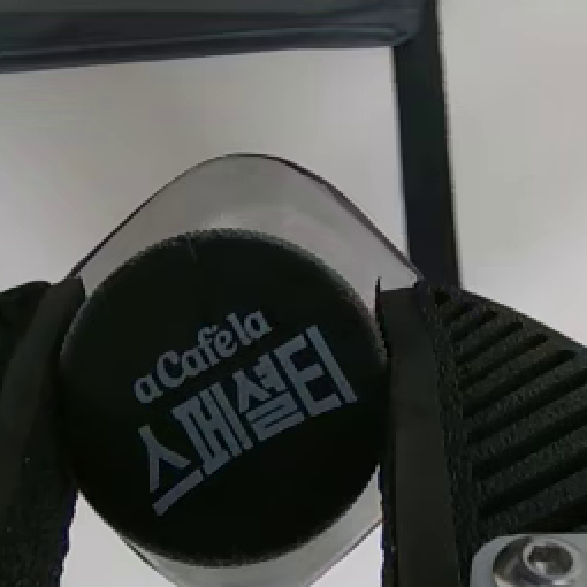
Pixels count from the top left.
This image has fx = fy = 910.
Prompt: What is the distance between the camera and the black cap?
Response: 9.7 cm.

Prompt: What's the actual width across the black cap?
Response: 3.5 cm.

